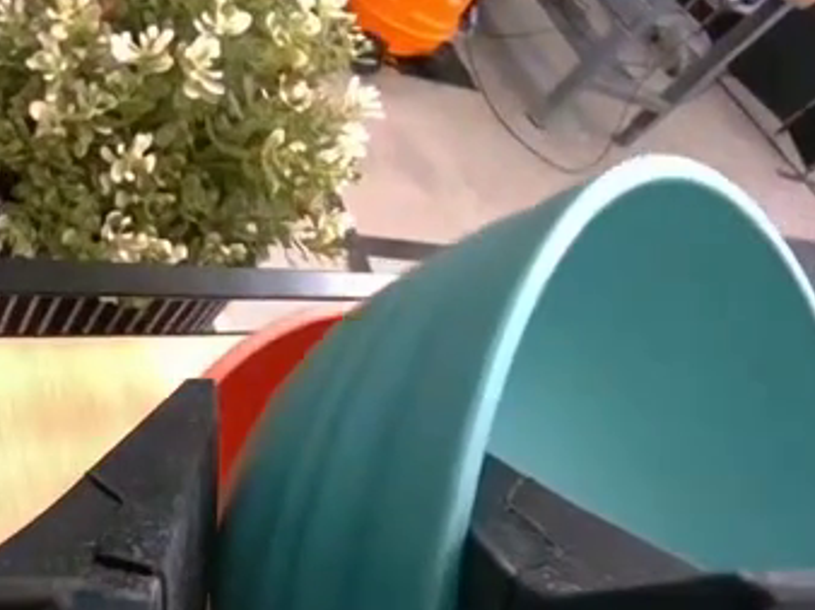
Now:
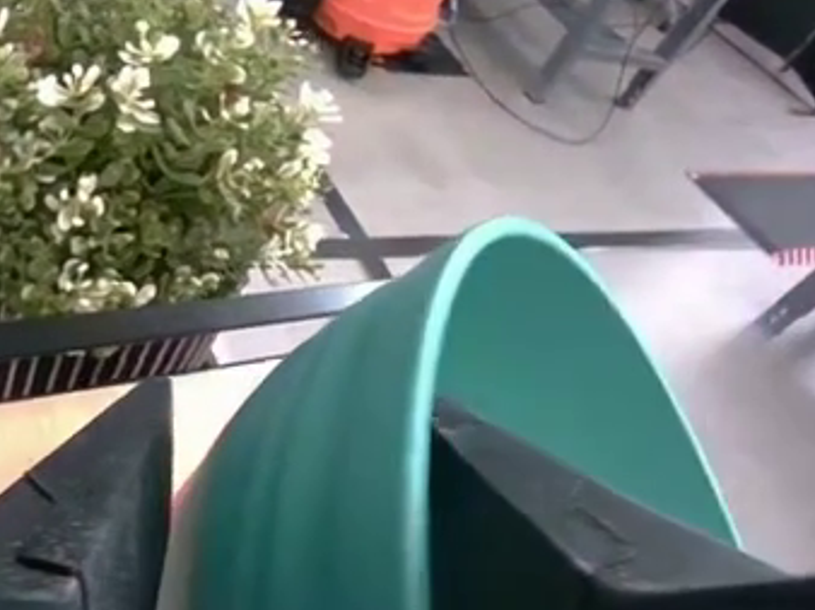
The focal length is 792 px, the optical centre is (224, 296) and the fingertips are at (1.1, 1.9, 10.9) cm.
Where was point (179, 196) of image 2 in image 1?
[222, 166]
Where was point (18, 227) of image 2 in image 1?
[65, 172]
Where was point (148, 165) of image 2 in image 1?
[198, 131]
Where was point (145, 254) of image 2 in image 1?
[182, 216]
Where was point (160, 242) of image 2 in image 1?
[198, 207]
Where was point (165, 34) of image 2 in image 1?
[238, 10]
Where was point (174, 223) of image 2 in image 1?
[213, 191]
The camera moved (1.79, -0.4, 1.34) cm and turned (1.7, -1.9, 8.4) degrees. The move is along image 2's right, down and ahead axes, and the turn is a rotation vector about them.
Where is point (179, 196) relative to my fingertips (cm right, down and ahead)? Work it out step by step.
Match in image 1: (222, 166)
Lens distortion: small
Corrected for the turn = (222, 166) rotated by (-1.7, 1.9, -8.4) degrees = (231, 190)
Disparity in x = 231 - 179 = 52 px
Pixels from centre = 231 - 224 = 7 px
Depth = (focal length · move right - pixels from centre · move ahead) / disparity = (792 · 1.79 - 7 · 1.34) / 52 = (1417.68 - 9.38) / 52 = 1408.3 / 52 = 27.1 cm
Right of the camera = (x - centre x) · depth / focal length = (179 - 224) · 27.1 / 792 = -1.5 cm
Down from the camera = (y - centre y) · depth / focal length = (196 - 296) · 27.1 / 792 = -3.4 cm
From the fingertips = (right, down, depth) - fingertips = (-1.5, -3.4, 27.1) - (1.1, 1.9, 10.9) = (-2.6, -5.3, 16.2) cm
Would the fingertips close on that exact spot? no
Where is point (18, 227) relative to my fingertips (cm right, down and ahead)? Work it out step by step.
Match in image 1: (65, 172)
Lens distortion: small
Corrected for the turn = (65, 172) rotated by (-1.7, 1.9, -8.4) degrees = (78, 219)
Disparity in x = 78 - 18 = 60 px
Pixels from centre = 78 - 224 = -146 px
Depth = (focal length · move right - pixels from centre · move ahead) / disparity = (792 · 1.79 - (-146) · 1.34) / 60 = (1417.68 - (-195.64)) / 60 = 1613.32 / 60 = 26.9 cm
Right of the camera = (x - centre x) · depth / focal length = (18 - 224) · 26.9 / 792 = -7.0 cm
Down from the camera = (y - centre y) · depth / focal length = (227 - 296) · 26.9 / 792 = -2.3 cm
From the fingertips = (right, down, depth) - fingertips = (-7.0, -2.3, 26.9) - (1.1, 1.9, 10.9) = (-8.1, -4.2, 16.0) cm
Would the fingertips close on that exact spot? no
